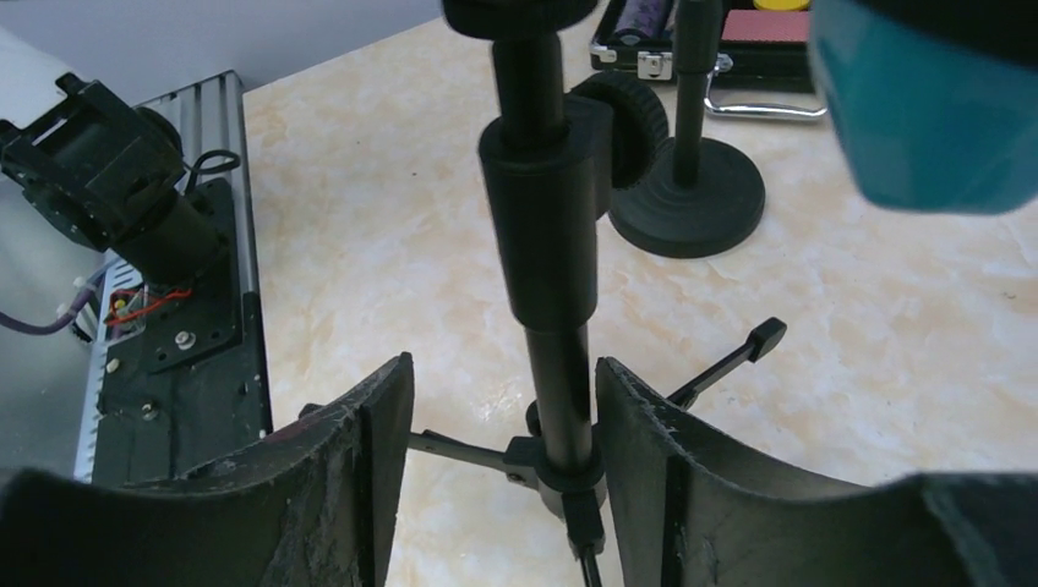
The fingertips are 0.163 m off the table.
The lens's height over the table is 0.294 m.
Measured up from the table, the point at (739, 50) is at 0.039 m.
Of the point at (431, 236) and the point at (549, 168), the point at (431, 236) is lower.
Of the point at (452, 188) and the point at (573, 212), the point at (452, 188) is lower.
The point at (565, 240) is 0.221 m above the table.
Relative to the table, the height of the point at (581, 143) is 0.236 m.
